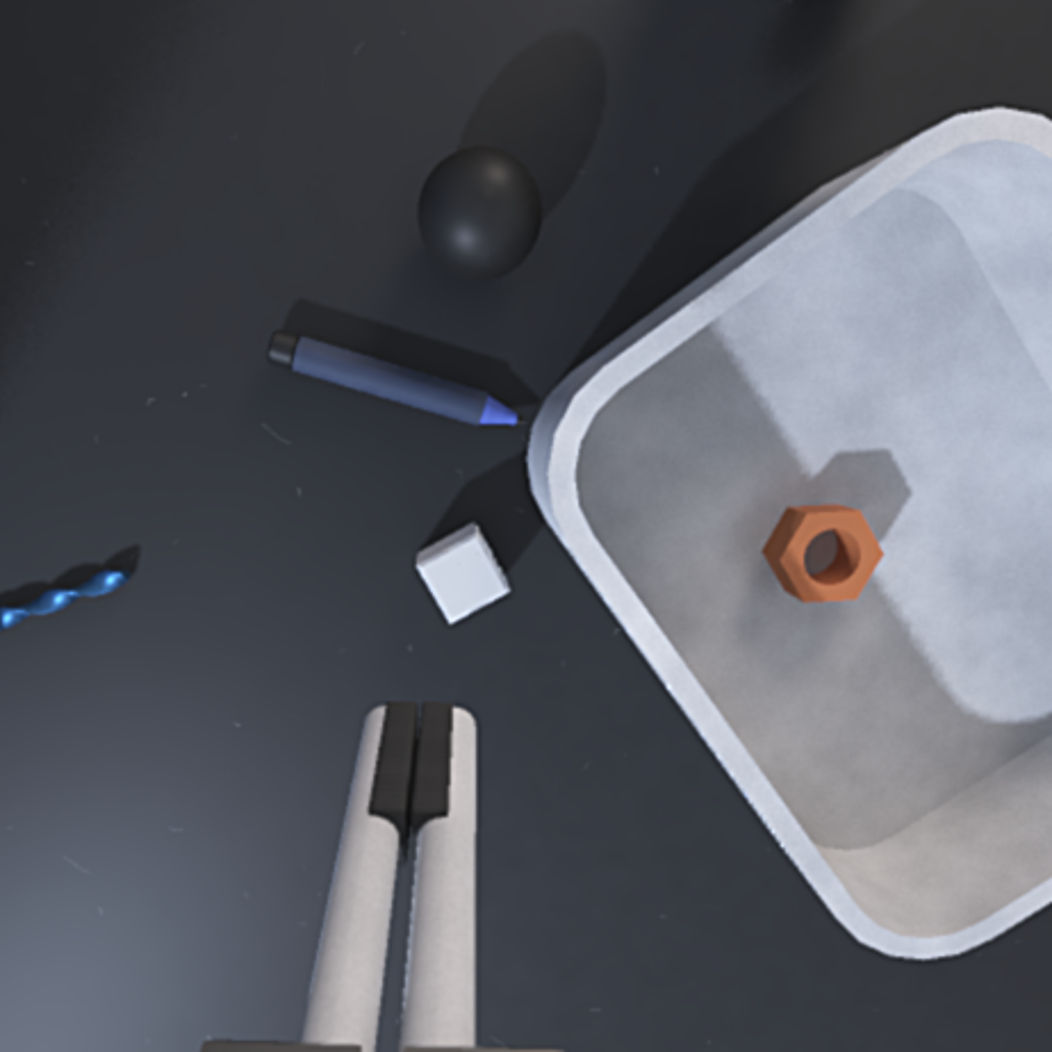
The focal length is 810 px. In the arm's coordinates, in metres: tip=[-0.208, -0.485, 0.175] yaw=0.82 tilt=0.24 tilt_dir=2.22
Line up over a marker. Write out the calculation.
Marker: at (388, 381)
Spot straight below the gripper: (427, 582)
Error right in the picture ≈ -0.014 m
Error up in the picture ≈ 0.073 m
Picture right, in the arm's axes = (cos(yaw), sin(yaw)) = (cos(0.82), sin(0.82)) = (0.682, 0.731)
Picture up, in the arm's axes = (-sin(yaw), cos(yaw)) = (-0.731, 0.682)
Move = error right × picture right + error up × picture up = -0.014 × (0.682, 0.731) + 0.073 × (-0.731, 0.682) = (-0.063, 0.040) m
Goal = tip + move = (-0.208, -0.485) + (-0.063, 0.040) = (-0.271, -0.445) m
Length of the move = √((-0.063)² + 0.040²) = 0.075 m
Lined up already (within 0.02 m)? 0.075 ≥ 0.02, so no
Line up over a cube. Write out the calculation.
Cube: at (461, 572)
Spot straight below the gripper: (427, 582)
Error right in the picture ≈ 0.011 m
Error up in the picture ≈ 0.009 m
Picture right, in the arm's axes = (cos(yaw), sin(yaw)) = (cos(0.82), sin(0.82)) = (0.682, 0.731)
Picture up, in the arm's axes = (-sin(yaw), cos(yaw)) = (-0.731, 0.682)
Move = error right × picture right + error up × picture up = 0.011 × (0.682, 0.731) + 0.009 × (-0.731, 0.682) = (0.001, 0.014) m
Goal = tip + move = (-0.208, -0.485) + (0.001, 0.014) = (-0.207, -0.471) m
Length of the move = √(0.001² + 0.014²) = 0.014 m
Lined up already (within 0.02 m)? 0.014 < 0.02, so yes
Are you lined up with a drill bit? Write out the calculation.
Drill bit: at (5, 618)
Spot straight below the gripper: (427, 582)
Error right in the picture ≈ -0.154 m
Error up in the picture ≈ -0.014 m
Picture right, in the arm's axes = (cos(yaw), sin(yaw)) = (cos(0.82), sin(0.82)) = (0.682, 0.731)
Picture up, in the arm's axes = (-sin(yaw), cos(yaw)) = (-0.731, 0.682)
Move = error right × picture right + error up × picture up = -0.154 × (0.682, 0.731) + (-0.014) × (-0.731, 0.682) = (-0.095, -0.122) m
Goal = tip + move = (-0.208, -0.485) + (-0.095, -0.122) = (-0.303, -0.607) m
Length of the move = √((-0.095)² + (-0.122)²) = 0.155 m
Lined up (within 0.02 m)? 0.155 ≥ 0.02, so no
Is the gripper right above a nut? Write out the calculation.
Nut: at (845, 561)
Spot straight below the gripper: (427, 582)
Error right in the picture ≈ 0.151 m
Error up in the picture ≈ 0.012 m
Picture right, in the arm's axes = (cos(yaw), sin(yaw)) = (cos(0.82), sin(0.82)) = (0.682, 0.731)
Picture up, in the arm's axes = (-sin(yaw), cos(yaw)) = (-0.731, 0.682)
Move = error right × picture right + error up × picture up = 0.151 × (0.682, 0.731) + 0.012 × (-0.731, 0.682) = (0.094, 0.119) m
Goal = tip + move = (-0.208, -0.485) + (0.094, 0.119) = (-0.114, -0.366) m
Length of the move = √(0.094² + 0.119²) = 0.152 m
Lined up (within 0.02 m)? 0.152 ≥ 0.02, so no
